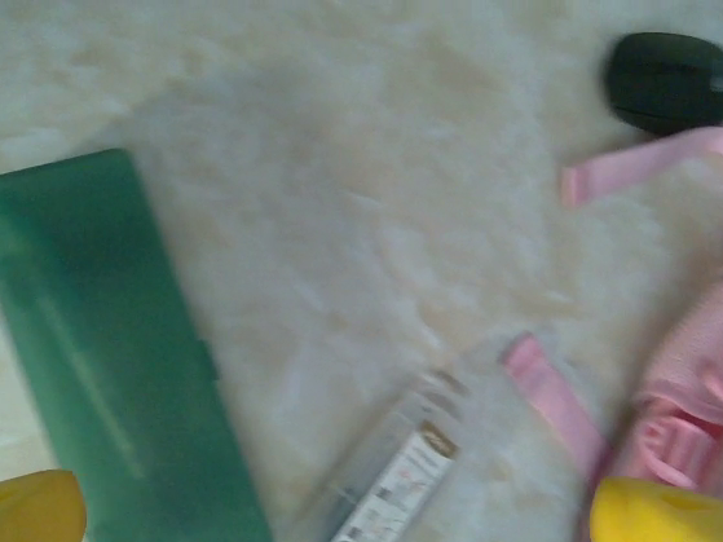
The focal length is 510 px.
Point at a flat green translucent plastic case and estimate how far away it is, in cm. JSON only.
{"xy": [109, 390], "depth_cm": 20.1}
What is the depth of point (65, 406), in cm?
19.7
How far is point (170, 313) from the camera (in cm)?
21.6
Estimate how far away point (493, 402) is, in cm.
27.9
